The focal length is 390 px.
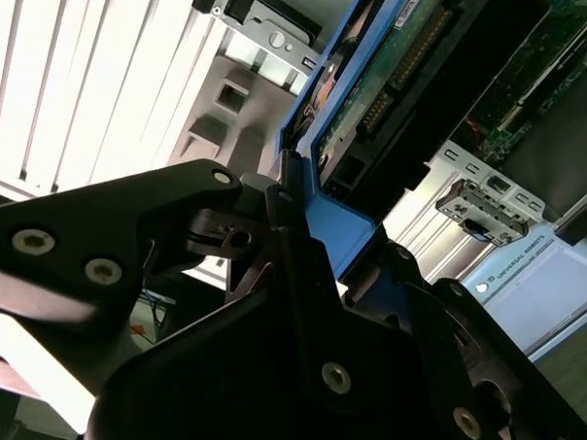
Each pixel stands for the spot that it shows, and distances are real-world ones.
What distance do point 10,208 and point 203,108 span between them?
392 millimetres

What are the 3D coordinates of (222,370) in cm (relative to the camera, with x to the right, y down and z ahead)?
(-1.2, 2.5, 6.5)

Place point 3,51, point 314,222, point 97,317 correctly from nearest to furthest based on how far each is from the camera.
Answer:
point 97,317, point 314,222, point 3,51

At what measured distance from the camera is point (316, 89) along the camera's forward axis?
0.215 m

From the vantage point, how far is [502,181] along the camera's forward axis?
300 mm

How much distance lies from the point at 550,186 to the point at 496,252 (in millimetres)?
155

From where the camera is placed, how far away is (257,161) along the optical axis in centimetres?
40.9

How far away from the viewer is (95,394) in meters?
0.061

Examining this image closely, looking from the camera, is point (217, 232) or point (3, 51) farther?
point (3, 51)

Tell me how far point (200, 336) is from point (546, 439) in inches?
3.09

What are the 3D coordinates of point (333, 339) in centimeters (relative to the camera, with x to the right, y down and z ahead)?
(0.8, 2.3, 7.4)

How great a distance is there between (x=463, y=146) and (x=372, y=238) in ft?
0.633

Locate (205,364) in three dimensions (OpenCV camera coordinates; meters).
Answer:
(-0.015, 0.024, 0.064)

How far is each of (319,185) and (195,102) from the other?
34.5 centimetres

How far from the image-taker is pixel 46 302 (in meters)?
0.063

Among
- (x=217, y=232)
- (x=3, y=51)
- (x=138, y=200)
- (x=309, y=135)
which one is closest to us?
(x=138, y=200)

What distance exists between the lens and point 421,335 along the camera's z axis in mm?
88

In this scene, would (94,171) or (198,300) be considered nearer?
(94,171)

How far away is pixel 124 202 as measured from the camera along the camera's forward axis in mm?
85

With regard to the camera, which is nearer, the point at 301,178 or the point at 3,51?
the point at 301,178

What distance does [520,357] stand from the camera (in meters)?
0.103

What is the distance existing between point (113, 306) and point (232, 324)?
0.022 meters

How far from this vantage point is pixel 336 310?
8.1cm
